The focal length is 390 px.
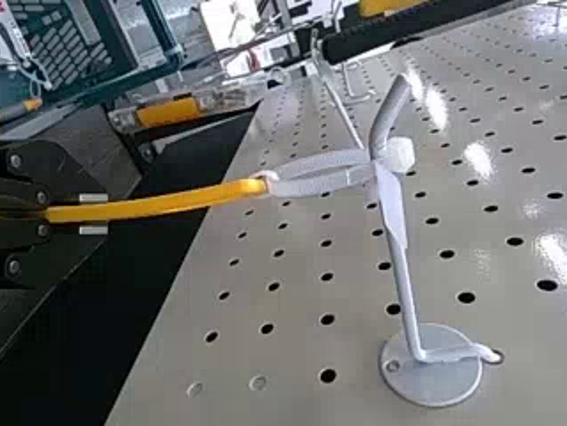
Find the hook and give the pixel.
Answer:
(401,231)

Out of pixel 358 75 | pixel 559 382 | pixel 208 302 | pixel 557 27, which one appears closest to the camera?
pixel 559 382

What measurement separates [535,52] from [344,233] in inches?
12.15

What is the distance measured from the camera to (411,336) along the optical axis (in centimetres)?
13.4

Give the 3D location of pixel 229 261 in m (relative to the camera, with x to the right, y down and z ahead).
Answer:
(-0.034, 0.030, 0.239)

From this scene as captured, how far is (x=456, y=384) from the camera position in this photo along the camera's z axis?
0.423 feet

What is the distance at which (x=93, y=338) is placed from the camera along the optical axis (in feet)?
1.133

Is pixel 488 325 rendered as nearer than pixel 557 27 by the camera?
Yes

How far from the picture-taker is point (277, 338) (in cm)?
17.4

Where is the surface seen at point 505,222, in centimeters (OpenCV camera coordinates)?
(10.7, 0.5, 19.1)

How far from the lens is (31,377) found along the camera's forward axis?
1.084 ft

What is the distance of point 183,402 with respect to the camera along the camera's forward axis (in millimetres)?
158

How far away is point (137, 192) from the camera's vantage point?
641mm

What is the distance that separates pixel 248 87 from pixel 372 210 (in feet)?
0.365

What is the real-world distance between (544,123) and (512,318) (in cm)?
17.2

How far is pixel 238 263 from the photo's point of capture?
233 mm

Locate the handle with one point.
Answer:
[153,206]

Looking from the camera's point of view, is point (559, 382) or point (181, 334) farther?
point (181, 334)

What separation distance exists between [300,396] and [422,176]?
16.4 cm
